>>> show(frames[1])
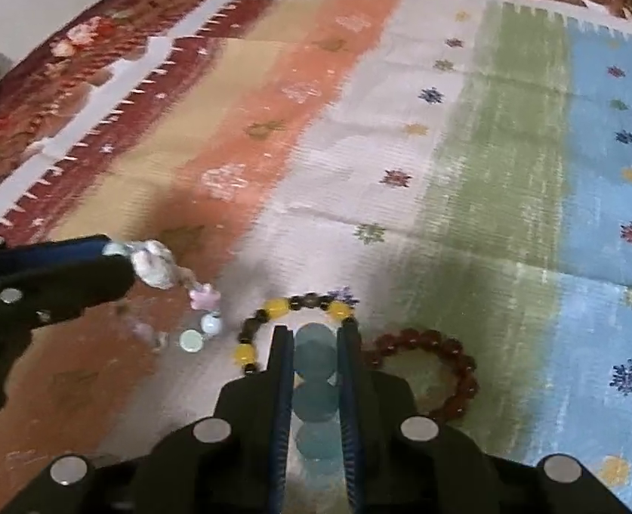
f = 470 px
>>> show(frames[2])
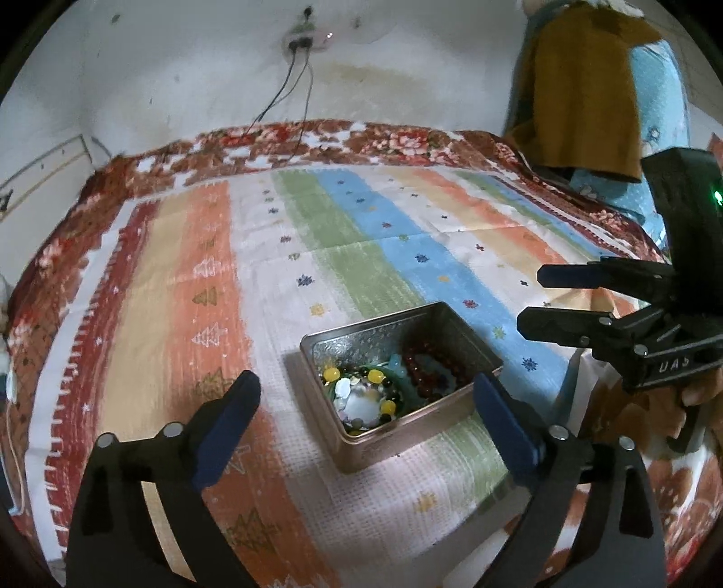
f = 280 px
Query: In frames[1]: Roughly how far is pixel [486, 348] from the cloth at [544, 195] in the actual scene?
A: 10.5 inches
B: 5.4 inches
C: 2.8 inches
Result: B
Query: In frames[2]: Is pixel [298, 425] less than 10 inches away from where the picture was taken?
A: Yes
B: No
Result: A
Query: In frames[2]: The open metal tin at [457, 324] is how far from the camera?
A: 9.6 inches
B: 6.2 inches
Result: A
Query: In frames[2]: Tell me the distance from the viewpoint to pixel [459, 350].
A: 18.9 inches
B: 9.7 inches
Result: B
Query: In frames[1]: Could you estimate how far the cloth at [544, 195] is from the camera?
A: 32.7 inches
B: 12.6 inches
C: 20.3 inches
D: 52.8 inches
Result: B
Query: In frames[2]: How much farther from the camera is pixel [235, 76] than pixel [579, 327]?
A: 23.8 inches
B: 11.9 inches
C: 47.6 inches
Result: A
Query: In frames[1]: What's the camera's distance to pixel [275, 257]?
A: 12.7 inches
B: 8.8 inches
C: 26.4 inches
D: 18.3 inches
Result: A
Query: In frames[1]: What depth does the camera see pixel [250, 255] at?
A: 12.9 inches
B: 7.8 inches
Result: A
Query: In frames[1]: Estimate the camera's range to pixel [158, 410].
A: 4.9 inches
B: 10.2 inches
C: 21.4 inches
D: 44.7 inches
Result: B
